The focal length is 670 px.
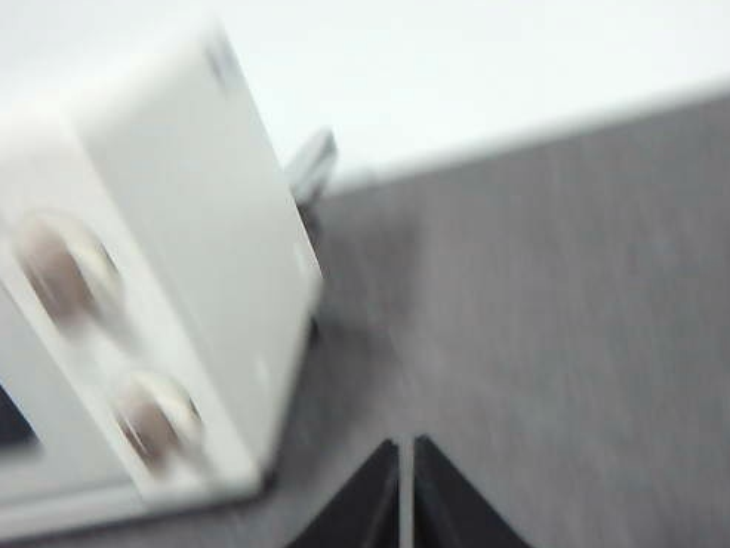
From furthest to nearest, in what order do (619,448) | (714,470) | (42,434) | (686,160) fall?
(686,160) → (42,434) → (619,448) → (714,470)

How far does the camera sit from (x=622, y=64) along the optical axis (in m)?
0.65

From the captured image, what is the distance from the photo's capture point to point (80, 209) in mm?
262

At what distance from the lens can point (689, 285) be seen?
1.307ft

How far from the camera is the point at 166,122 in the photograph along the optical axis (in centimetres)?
31.1

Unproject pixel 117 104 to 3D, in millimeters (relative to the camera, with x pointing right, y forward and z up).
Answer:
(-99, 279, 68)

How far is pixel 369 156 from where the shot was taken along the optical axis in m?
0.72

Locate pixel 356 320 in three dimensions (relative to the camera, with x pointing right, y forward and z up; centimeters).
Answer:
(-0.6, 48.5, -3.4)

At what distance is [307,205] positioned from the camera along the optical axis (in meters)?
0.72

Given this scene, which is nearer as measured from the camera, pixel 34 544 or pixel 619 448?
pixel 619 448

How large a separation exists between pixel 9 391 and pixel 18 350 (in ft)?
0.09

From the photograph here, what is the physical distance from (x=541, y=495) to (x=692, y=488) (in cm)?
6.4

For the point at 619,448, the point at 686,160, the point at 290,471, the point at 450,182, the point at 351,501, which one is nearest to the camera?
the point at 351,501

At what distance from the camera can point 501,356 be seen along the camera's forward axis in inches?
15.55

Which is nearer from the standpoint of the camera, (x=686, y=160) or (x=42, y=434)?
(x=42, y=434)

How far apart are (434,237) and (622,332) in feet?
0.71

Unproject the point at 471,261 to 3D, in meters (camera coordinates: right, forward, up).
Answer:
(0.082, 0.509, 0.010)

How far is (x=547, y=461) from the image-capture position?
1.027 feet

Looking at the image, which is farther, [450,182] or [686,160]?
[450,182]

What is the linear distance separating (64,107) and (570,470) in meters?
0.26

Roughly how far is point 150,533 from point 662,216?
396mm

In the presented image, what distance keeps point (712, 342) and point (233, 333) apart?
0.25 meters

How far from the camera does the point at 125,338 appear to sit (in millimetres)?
289
